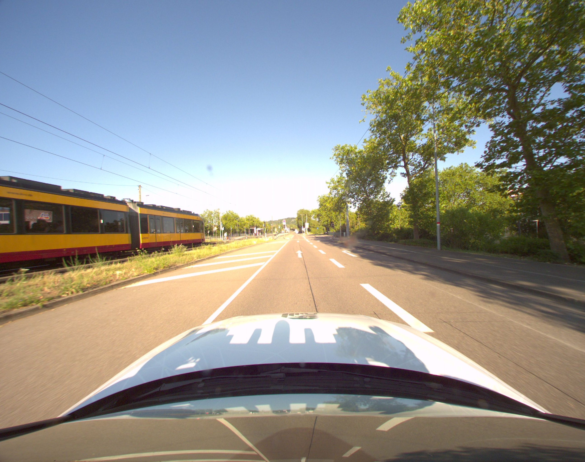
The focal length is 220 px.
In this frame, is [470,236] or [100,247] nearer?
[100,247]

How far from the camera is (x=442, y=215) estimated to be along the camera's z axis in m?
14.4

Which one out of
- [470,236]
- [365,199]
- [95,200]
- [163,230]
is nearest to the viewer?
[95,200]

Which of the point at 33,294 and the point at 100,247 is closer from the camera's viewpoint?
the point at 33,294

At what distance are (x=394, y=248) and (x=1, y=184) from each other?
65.6ft

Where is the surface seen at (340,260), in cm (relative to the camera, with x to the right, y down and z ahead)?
(224, 155, 1124)

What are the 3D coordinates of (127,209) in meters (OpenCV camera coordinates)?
(-10.95, -1.27, 14.18)

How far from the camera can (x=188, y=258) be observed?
10787 millimetres

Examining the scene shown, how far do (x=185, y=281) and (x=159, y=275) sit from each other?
5.75 feet

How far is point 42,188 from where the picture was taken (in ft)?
31.5

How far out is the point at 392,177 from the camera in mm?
22122

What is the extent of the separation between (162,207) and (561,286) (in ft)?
74.1

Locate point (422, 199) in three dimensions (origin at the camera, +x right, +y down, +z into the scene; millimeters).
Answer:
(9881, -2320, 17219)

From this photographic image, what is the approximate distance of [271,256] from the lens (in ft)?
44.1

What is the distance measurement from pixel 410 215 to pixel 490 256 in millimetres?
9158

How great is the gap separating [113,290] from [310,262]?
290 inches

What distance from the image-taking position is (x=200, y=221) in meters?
25.0

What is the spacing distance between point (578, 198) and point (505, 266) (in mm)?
3854

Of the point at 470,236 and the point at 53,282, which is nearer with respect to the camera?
the point at 53,282

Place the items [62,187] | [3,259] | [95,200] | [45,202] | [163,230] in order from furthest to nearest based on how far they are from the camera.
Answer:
[163,230]
[95,200]
[62,187]
[45,202]
[3,259]

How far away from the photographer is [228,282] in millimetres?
6471

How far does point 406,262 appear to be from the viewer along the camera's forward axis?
1009 cm

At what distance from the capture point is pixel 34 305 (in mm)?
4298
